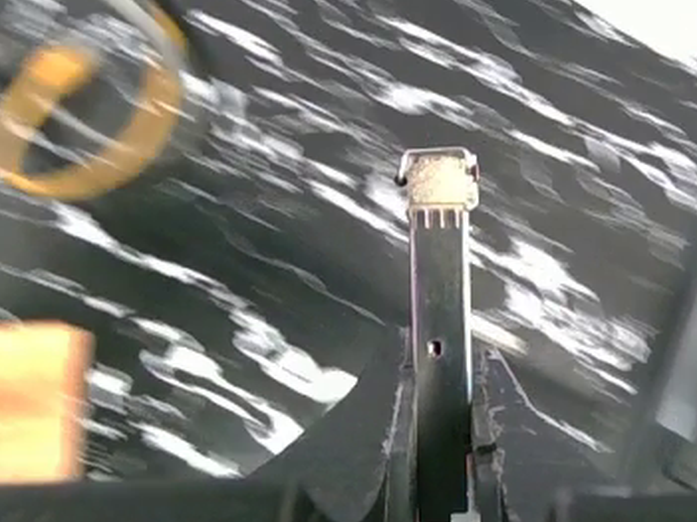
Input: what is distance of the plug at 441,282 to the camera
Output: 11.6 centimeters
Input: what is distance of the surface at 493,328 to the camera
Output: 52.3 centimeters
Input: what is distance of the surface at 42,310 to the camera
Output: 48.1 centimeters
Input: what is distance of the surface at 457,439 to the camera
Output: 11.4 centimeters
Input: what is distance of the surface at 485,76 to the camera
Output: 59.7 centimeters
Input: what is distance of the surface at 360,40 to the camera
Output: 58.9 centimeters
